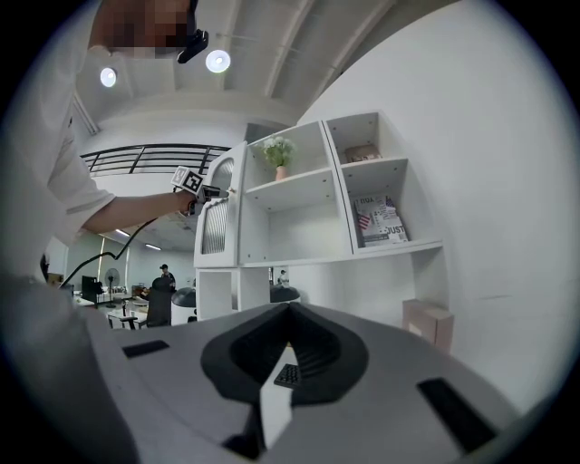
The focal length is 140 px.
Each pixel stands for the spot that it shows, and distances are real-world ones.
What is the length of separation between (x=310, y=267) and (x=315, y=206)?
35.87 inches

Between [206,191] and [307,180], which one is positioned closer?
[206,191]

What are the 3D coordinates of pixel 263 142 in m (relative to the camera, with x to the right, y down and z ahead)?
(-0.145, -0.485, 0.638)

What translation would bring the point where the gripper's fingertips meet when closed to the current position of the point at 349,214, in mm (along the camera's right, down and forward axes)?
(186, -113, 287)

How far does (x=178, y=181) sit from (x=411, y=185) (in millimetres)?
769

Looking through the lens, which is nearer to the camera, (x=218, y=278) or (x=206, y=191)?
(x=206, y=191)

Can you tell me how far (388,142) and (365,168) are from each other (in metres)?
0.229

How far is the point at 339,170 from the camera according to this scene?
43.6cm

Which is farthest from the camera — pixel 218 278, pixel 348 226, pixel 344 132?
pixel 218 278

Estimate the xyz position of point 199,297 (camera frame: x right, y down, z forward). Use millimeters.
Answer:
(-431, 303, 544)

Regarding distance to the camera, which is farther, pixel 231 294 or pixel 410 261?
pixel 231 294

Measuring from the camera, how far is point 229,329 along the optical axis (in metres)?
0.065

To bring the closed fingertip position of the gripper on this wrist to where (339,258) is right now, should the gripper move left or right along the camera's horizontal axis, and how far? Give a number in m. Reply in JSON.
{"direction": "right", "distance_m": 0.147}

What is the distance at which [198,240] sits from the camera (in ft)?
1.970

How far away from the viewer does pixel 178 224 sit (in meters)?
2.770

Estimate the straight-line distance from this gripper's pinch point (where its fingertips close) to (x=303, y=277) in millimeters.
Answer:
1530

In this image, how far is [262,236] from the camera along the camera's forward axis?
679mm

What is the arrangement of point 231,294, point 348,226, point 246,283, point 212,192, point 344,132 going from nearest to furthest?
point 348,226, point 212,192, point 246,283, point 344,132, point 231,294

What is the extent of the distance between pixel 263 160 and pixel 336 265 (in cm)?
92.6

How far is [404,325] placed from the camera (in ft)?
1.176

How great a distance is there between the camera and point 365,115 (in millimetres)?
463

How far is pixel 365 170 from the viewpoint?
440 millimetres

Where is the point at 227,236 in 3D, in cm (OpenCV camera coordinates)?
(-25.3, 1.2, 51.4)

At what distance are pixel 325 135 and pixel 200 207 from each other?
0.567 m

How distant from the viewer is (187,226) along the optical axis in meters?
2.865

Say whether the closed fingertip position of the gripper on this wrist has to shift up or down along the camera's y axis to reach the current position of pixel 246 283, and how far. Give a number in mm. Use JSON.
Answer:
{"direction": "down", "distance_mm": 141}

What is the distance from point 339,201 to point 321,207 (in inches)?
10.46
